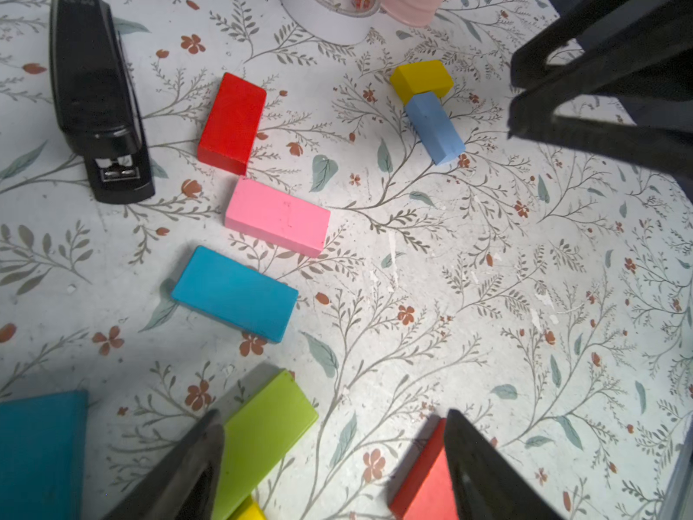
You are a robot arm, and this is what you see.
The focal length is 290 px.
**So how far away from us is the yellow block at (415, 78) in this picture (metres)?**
0.267 m

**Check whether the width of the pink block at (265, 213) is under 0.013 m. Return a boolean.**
false

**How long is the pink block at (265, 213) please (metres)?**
0.059 m

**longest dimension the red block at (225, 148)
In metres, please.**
0.062 m

